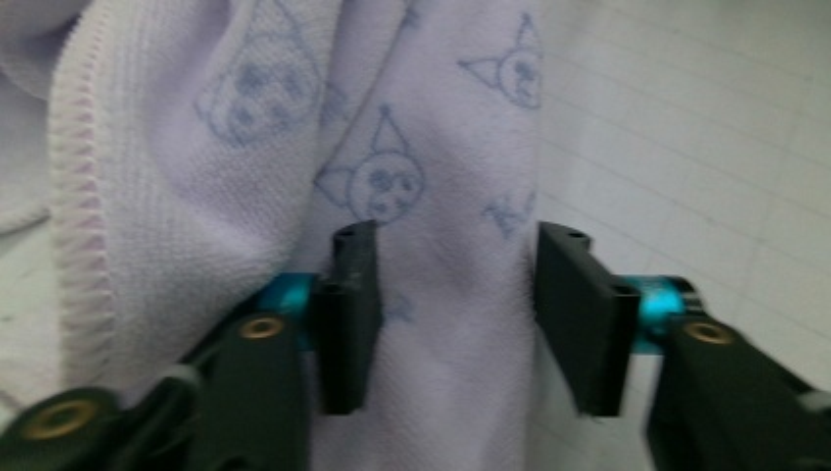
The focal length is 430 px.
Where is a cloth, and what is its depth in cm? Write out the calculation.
Pixel: (263, 122)
Opposite edges: (53, 235), (528, 235)
Size in the image = 528 - 53 = 475 px
True size: about 8.6 cm
Depth = focal length * true size / size in the image = 430 * 8.6 / 475 = 7.8 cm
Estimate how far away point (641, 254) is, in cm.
12.3
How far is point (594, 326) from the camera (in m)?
0.07
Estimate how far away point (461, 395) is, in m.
0.08
